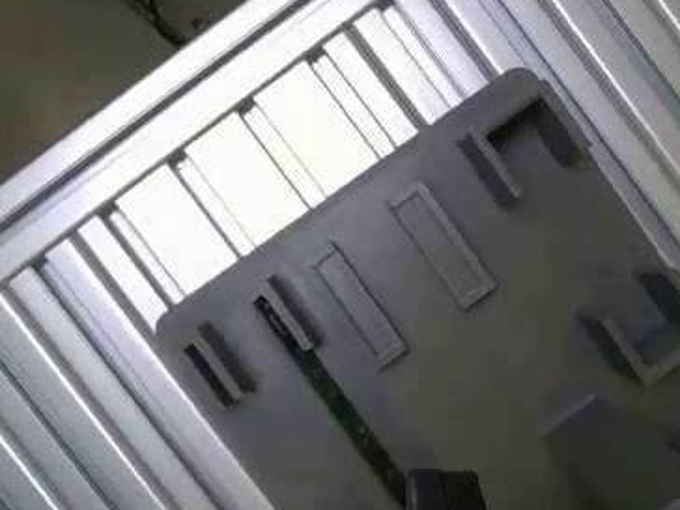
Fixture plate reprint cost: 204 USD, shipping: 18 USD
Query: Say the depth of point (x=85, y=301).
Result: about 34.5cm
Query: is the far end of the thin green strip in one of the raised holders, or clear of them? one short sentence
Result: The far end of the green strip is in one of the raised holders.
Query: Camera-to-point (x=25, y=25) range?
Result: about 121.1cm
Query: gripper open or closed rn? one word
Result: Closed
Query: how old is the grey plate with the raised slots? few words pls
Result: Can't tell from the photo
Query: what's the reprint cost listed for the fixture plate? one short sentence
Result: The fixture plate reprint cost is 204 USD.
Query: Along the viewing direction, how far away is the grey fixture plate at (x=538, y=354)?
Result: about 32.6cm
